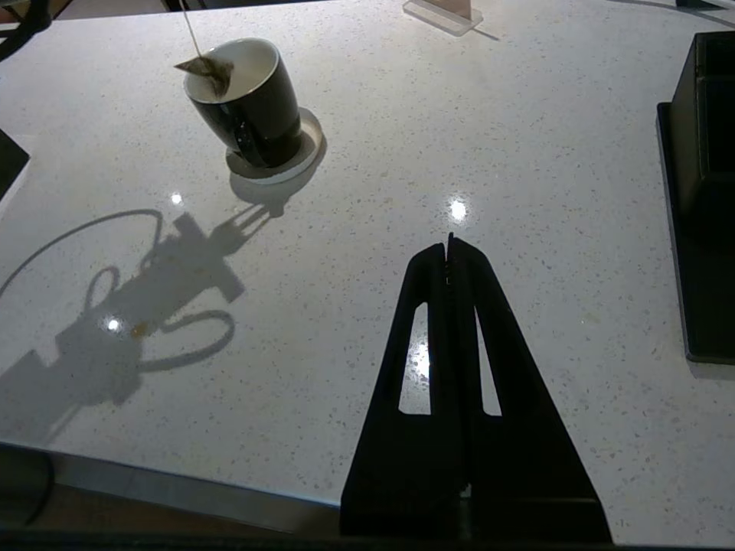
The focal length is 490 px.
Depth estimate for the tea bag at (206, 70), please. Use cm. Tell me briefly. Measured from the camera, the tea bag at (206, 70) is 46.0 cm away.
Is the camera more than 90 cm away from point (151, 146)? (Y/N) N
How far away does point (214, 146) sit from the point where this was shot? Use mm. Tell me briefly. Point (214, 146) appears at a camera distance of 538 mm.
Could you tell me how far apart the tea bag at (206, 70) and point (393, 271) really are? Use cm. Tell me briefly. The real-world distance between the tea bag at (206, 70) and point (393, 271) is approximately 25.3 cm.
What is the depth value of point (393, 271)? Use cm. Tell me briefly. Point (393, 271) appears at a camera distance of 40.5 cm.
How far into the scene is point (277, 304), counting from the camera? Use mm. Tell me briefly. The estimated depth of point (277, 304) from the camera is 418 mm.
